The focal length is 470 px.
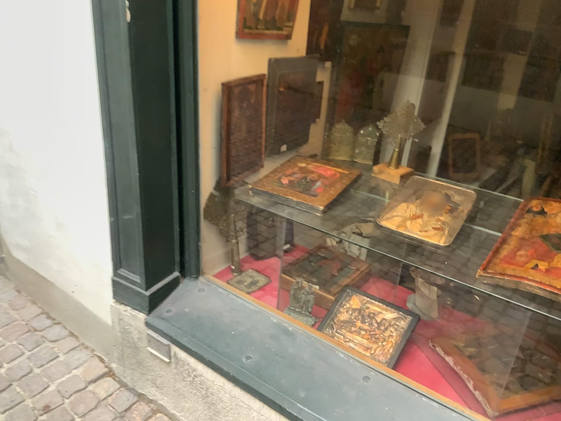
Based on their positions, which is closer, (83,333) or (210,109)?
(210,109)

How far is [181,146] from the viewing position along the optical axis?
1528 mm

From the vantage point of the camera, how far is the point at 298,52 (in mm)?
1750

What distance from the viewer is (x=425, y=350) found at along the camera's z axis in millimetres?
1499

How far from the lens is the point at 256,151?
1780 millimetres

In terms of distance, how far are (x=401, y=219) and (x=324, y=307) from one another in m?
0.44

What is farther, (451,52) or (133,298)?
(133,298)

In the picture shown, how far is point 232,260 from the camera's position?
190 centimetres

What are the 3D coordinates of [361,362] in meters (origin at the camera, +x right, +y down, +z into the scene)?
(0.26, 0.45, 1.40)

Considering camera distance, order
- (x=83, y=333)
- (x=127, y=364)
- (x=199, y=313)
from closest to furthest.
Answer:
(x=199, y=313), (x=127, y=364), (x=83, y=333)

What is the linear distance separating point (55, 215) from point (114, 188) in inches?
21.0

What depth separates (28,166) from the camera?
6.50ft

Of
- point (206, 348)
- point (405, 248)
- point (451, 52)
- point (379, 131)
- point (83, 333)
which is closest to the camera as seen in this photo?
point (451, 52)

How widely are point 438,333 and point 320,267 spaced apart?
1.69 ft

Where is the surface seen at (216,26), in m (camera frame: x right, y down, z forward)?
(-0.18, -0.57, 1.45)

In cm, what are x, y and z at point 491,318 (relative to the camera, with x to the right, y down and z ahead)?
(52, 26, 113)

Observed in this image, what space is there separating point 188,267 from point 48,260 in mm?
827

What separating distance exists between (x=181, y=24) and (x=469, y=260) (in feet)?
3.42

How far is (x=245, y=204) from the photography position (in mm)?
1831

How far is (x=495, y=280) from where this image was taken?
111cm

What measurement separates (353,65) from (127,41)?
638 millimetres

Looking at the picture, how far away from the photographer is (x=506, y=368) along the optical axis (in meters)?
1.17

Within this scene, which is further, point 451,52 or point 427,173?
point 427,173
